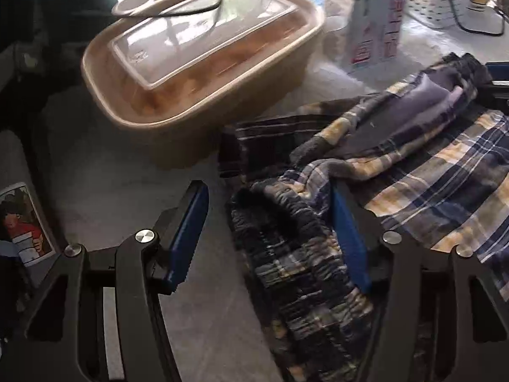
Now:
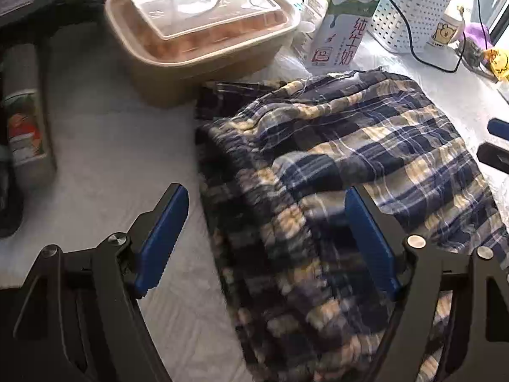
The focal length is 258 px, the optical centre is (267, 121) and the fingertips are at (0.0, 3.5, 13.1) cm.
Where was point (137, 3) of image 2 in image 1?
[116, 49]
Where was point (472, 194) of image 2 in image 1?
out of view
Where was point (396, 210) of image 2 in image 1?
[492, 255]
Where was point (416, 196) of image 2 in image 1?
out of view
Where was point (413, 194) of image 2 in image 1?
out of view
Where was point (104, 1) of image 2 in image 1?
[81, 57]
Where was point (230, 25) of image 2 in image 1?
[236, 46]
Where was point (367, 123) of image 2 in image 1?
[441, 147]
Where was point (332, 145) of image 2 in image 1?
[399, 186]
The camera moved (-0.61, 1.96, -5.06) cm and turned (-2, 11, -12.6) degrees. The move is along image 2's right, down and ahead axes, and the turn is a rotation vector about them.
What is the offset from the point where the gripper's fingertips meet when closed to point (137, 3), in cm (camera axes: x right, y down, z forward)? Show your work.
In image 1: (116, 49)
Lens distortion: significant, but it mostly cancels in the depth
Corrected for the turn = (116, 49) rotated by (2, -11, 12.6) degrees = (63, -14)
Shift in x = 63 - 137 = -74 px
Pixels from centre = 63 - 267 = -204 px
Depth = (focal length * move right - pixels from centre * move ahead) / shift = (258 * (-0.61) - (-204) * (-5.06)) / (-74) = (-157.38 - 1032.24) / (-74) = -1189.62 / (-74) = 16.1 cm
Right of the camera: about -9.7 cm
Down from the camera: about -8.8 cm
Offset = (right, down, depth) - fingertips = (-9.7, -8.8, 16.1) - (0.0, 3.5, 13.1) = (-9.7, -12.3, 3.0) cm
If I closed now, would that point be between the fingertips? no
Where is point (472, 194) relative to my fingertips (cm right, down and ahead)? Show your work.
In image 1: out of view, so can't triangulate
Depth: about 15.5 cm
Right of the camera: about 16.7 cm
Down from the camera: about 6.0 cm
Offset = (right, down, depth) - fingertips = (16.7, 6.0, 15.5) - (0.0, 3.5, 13.1) = (16.7, 2.5, 2.4) cm
If I closed now, would that point be between the fingertips? no
